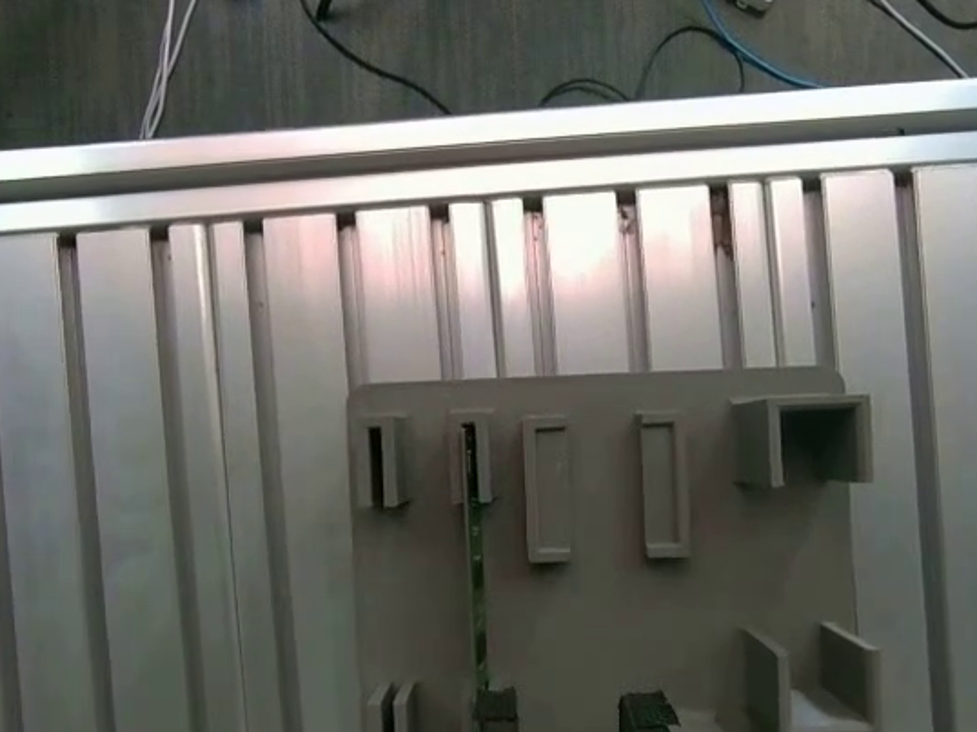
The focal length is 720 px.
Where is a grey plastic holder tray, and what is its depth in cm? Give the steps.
Position in the image: (665, 518)
Endpoints: (358, 631), (854, 613)
Apparent size = sqrt((854 - 358)^2 + (631 - 613)^2) = 496 px
Physical size ≈ 20.5 cm
Depth = focal length * physical size / apparent size = 720 * 20.5 / 496 = 29.8 cm
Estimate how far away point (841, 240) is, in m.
0.304
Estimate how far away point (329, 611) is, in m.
0.301
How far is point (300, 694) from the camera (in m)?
0.301
